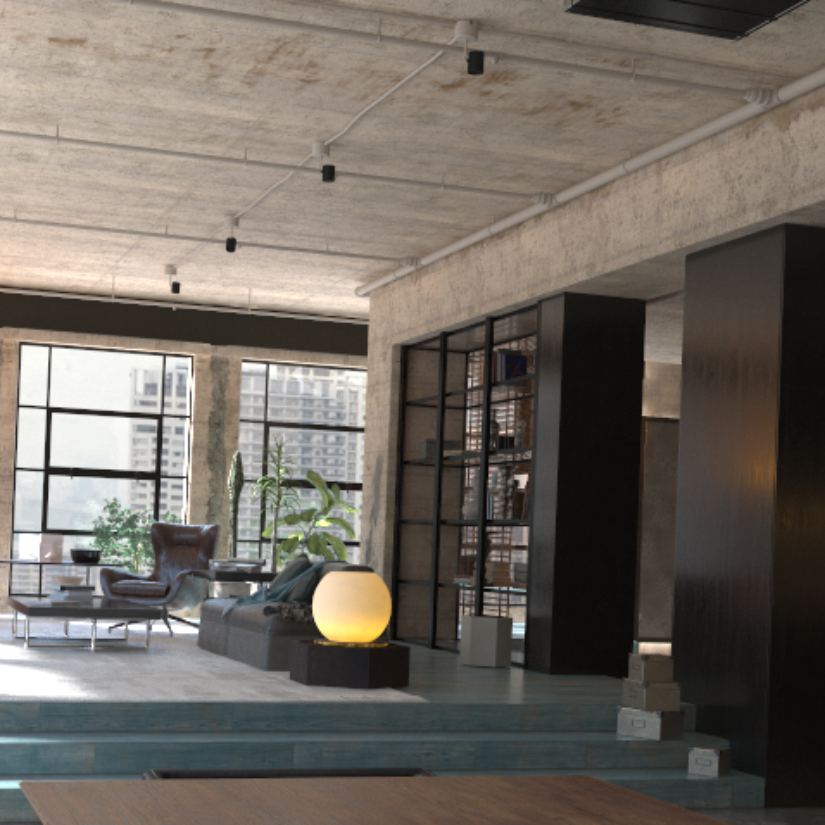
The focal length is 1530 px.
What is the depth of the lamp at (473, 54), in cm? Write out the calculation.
Opposite edges: (463, 19), (473, 75)
True size ≈ 25.9 cm
Size in the image = sqrt((473 - 463)^2 + (75 - 19)^2) = 57 px
Depth = focal length * true size / size in the image = 1530 * 25.9 / 57 = 695.2 cm
